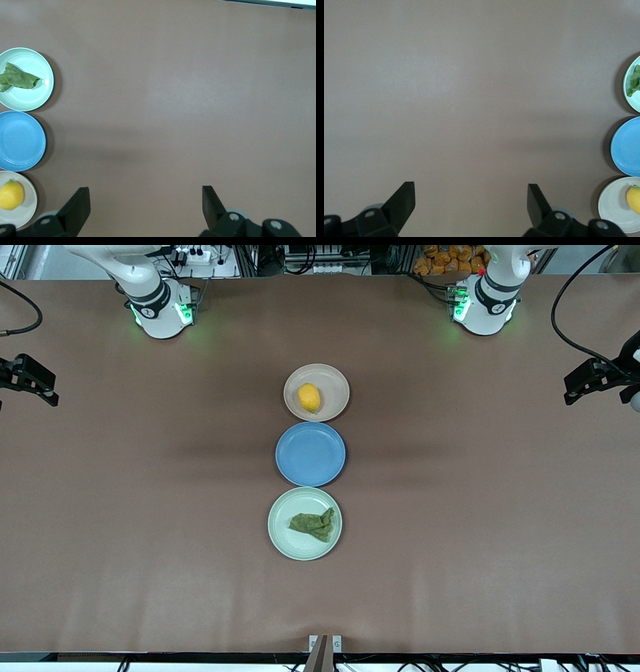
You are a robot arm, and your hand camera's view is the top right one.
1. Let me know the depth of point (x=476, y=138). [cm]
62.4
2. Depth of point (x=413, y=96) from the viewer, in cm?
60.8
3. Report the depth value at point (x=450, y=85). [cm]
60.1
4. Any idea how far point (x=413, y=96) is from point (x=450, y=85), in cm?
12.4
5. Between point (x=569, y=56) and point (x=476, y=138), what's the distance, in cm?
38.7
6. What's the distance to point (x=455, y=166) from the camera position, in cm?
64.0
